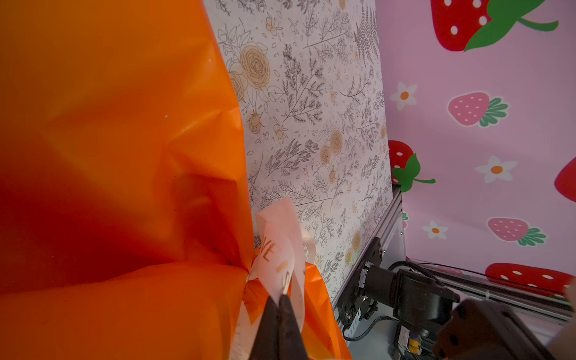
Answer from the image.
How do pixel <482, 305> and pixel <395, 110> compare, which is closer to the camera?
Out of pixel <482, 305> and pixel <395, 110>, closest to the camera is pixel <482, 305>.
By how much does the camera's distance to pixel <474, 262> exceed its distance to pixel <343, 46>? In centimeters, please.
The depth of pixel <474, 262> exceeds that of pixel <343, 46> by 24.8 centimetres.
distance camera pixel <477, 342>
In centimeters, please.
By my estimate, pixel <477, 342> is 12.7 centimetres from the camera.
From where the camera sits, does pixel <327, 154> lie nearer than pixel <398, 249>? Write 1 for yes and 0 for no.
1
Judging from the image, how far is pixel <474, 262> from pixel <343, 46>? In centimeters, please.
From pixel <474, 262> to pixel <343, 46> it is 66.7 centimetres.
